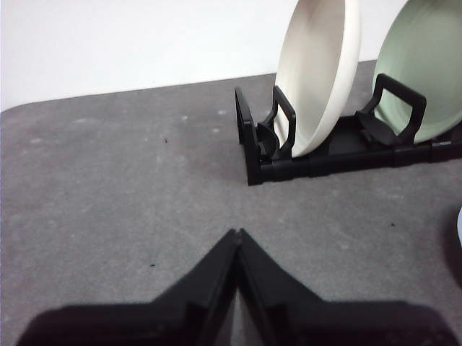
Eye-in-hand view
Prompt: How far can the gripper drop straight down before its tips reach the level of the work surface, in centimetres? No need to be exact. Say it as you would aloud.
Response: Twelve centimetres.

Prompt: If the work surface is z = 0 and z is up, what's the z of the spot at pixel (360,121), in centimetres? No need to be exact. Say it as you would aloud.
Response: Two centimetres.

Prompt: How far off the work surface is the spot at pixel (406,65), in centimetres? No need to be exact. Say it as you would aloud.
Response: Eight centimetres.

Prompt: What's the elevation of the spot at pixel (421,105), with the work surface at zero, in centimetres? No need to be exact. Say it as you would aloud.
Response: Seven centimetres.

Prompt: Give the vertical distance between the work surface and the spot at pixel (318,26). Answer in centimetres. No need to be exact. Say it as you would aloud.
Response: Fourteen centimetres.

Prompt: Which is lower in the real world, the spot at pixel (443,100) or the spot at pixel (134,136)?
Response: The spot at pixel (134,136).

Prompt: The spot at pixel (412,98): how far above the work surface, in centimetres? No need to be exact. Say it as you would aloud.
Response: Seven centimetres.

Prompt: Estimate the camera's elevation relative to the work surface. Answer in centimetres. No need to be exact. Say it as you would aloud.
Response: Twenty-one centimetres.

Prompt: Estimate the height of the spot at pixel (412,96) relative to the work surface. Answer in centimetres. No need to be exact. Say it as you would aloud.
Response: Seven centimetres.

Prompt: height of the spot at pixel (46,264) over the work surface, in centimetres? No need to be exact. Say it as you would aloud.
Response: Zero centimetres.

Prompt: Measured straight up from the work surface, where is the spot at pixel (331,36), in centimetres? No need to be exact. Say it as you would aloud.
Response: Fourteen centimetres.

